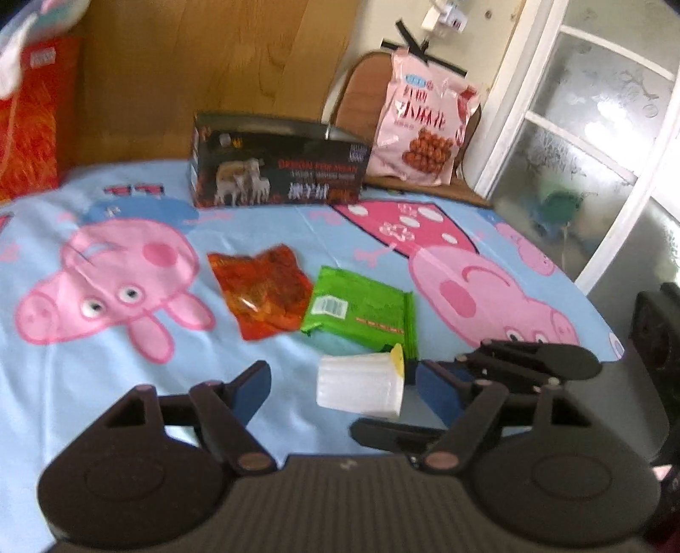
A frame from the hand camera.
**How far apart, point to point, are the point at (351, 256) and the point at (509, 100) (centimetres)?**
64.3 centimetres

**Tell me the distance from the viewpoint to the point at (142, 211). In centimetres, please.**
25.8 centimetres

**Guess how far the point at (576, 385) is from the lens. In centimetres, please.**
14.4 centimetres

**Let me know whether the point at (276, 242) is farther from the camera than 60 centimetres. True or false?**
false

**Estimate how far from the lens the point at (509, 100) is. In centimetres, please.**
58.5 centimetres

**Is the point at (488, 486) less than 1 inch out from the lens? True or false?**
false

